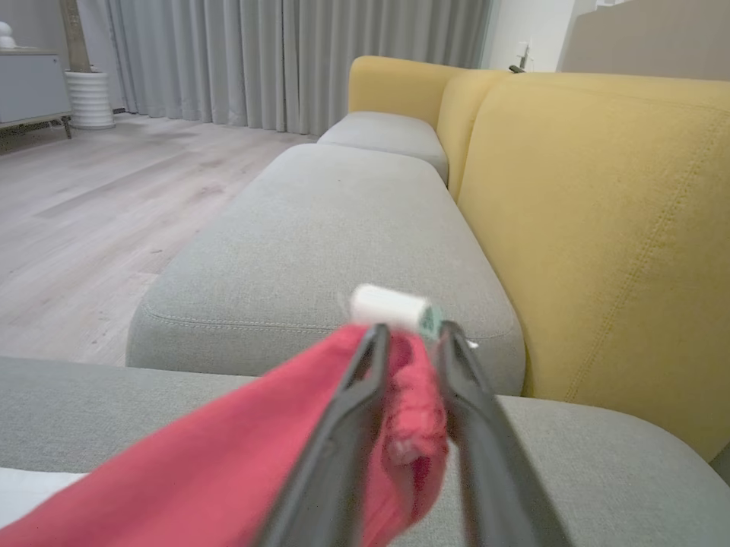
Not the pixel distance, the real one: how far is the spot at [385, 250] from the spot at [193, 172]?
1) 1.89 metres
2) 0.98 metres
1

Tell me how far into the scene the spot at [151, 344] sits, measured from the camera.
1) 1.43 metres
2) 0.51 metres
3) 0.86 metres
2

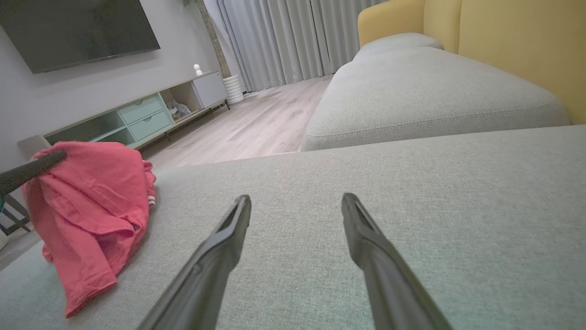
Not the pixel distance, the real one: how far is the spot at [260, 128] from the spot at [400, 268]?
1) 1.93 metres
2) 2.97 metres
1

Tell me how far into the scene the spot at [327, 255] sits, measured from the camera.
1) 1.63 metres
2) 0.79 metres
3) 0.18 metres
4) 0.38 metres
3

